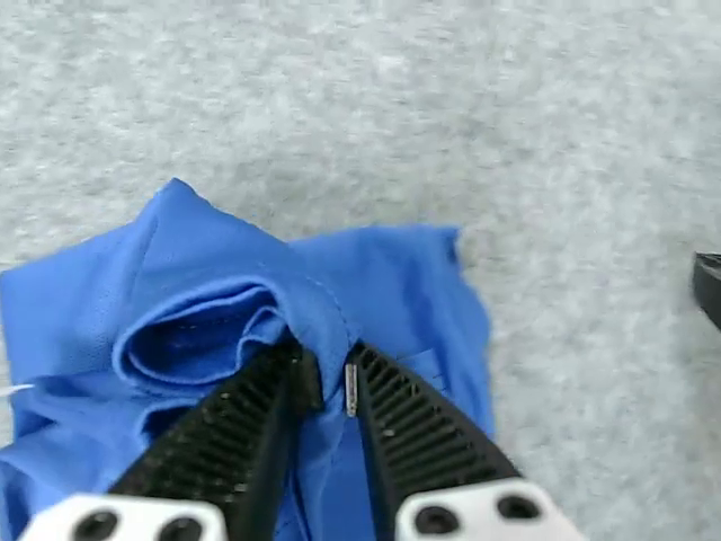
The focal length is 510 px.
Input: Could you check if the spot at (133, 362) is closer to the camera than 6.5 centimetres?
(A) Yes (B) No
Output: (B) No
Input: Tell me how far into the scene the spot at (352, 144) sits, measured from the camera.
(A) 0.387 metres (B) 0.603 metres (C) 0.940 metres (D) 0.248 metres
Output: (D) 0.248 metres
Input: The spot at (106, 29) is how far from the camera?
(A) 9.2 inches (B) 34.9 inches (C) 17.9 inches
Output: (A) 9.2 inches
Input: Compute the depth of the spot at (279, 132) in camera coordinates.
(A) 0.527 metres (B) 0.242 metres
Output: (B) 0.242 metres
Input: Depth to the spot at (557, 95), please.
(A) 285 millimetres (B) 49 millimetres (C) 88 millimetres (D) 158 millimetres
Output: (A) 285 millimetres
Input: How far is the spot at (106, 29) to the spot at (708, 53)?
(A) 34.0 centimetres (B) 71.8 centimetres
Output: (A) 34.0 centimetres
